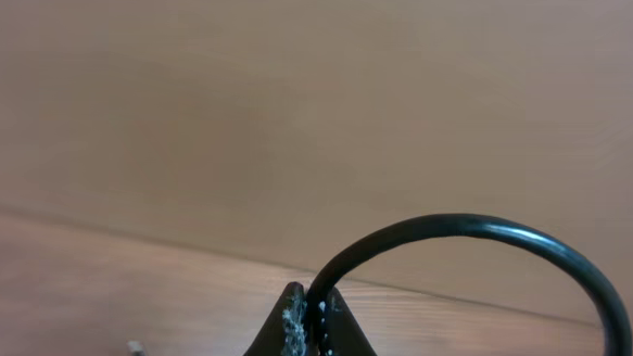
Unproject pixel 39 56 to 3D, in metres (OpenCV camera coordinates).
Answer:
(-0.237, -0.104, 0.300)

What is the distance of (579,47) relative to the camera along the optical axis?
0.271 metres

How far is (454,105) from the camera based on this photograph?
1.044 feet

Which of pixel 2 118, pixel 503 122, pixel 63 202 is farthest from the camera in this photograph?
pixel 63 202

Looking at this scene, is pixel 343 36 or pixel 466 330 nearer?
pixel 343 36

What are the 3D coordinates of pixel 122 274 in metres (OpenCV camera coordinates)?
(-0.260, 0.129, 0.471)

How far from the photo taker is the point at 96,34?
11.13 inches

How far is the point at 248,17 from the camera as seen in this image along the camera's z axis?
0.877ft

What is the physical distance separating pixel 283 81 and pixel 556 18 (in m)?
0.214

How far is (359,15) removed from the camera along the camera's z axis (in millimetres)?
262

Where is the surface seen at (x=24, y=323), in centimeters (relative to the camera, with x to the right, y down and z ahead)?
(-33.7, 16.9, 40.5)

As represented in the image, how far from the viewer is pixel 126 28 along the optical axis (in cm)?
27.7

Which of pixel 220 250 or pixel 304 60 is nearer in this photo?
pixel 304 60

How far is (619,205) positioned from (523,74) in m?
0.255

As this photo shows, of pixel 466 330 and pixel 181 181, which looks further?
pixel 466 330

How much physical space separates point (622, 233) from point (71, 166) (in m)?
0.692

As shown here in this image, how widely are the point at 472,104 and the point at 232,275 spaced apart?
0.393 meters

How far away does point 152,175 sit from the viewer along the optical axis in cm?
40.8

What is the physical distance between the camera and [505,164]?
37.1 centimetres

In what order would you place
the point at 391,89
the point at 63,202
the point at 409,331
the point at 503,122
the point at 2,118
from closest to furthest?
the point at 391,89 → the point at 503,122 → the point at 2,118 → the point at 63,202 → the point at 409,331

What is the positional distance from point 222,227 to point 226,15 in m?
0.292

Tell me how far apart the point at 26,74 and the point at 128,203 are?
0.186 meters

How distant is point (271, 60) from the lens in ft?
0.959
